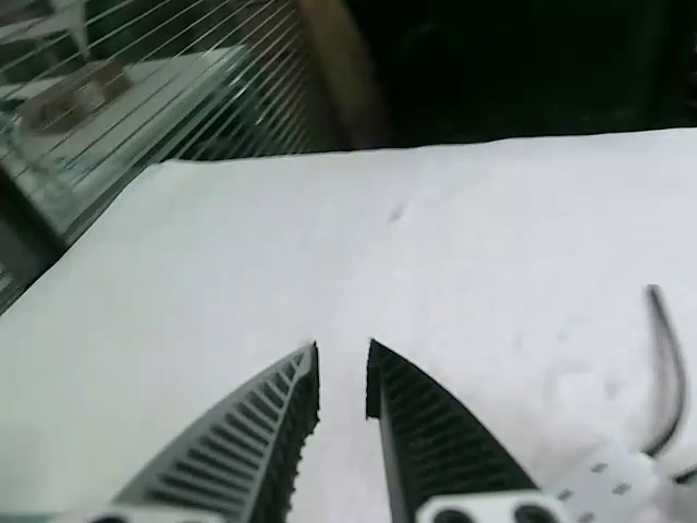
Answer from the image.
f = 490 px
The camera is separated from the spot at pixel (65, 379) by 38.2 cm.
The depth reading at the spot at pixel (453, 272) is 36.9 cm.
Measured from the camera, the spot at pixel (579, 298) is 32.4 cm away.
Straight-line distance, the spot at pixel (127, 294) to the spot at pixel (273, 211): 15.6 cm.
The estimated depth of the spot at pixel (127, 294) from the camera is 44.6 cm.
